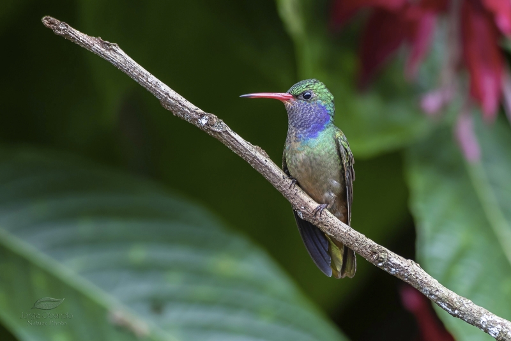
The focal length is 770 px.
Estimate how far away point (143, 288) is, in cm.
39.3
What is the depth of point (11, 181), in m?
0.424
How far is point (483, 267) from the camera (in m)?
0.386
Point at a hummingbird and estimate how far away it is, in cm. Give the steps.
Pixel: (319, 169)
Endpoints: (301, 81), (340, 276)
Size in the image = sqrt((340 - 301)^2 + (276 - 81)^2) = 199 px
Physical size: about 7.5 cm
Distance from the camera = focal length * physical size / size in the image = 770 * 7.5 / 199 = 29.0 cm
